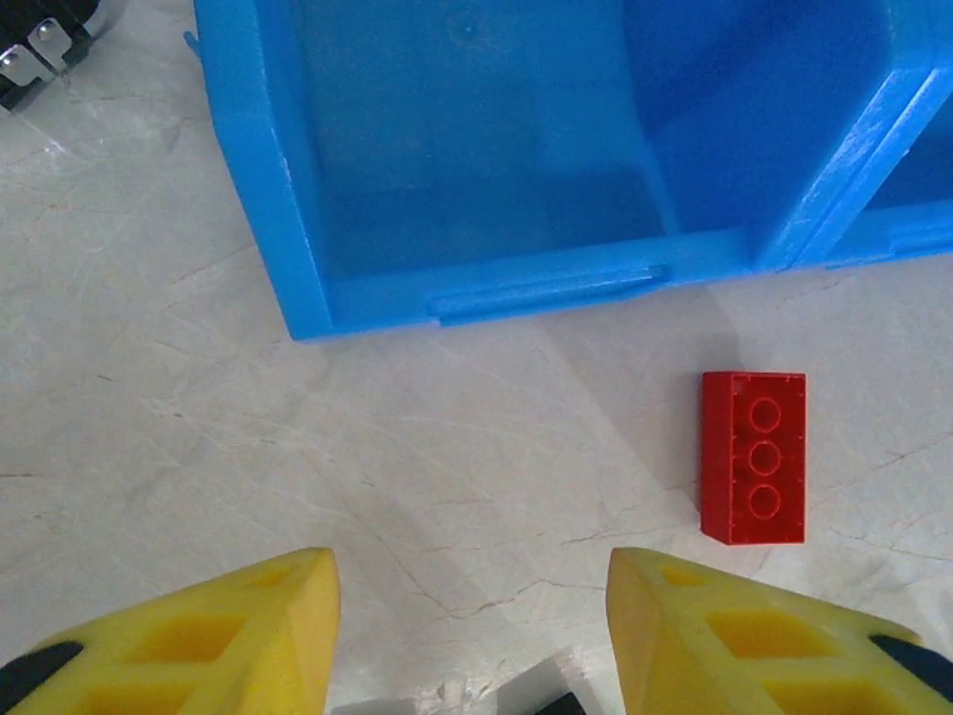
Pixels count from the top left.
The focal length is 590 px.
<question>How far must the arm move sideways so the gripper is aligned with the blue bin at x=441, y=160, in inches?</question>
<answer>Close to 0.4 inches to the left.</answer>
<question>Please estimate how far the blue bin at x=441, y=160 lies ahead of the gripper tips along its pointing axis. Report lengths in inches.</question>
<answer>Something like 6.5 inches.</answer>
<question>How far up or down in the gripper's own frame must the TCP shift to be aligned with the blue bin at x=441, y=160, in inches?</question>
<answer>Go 1.7 inches up.</answer>
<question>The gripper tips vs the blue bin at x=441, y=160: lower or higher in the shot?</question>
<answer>The gripper tips are lower in the shot.</answer>
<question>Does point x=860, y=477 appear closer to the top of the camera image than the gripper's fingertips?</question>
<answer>Yes.</answer>
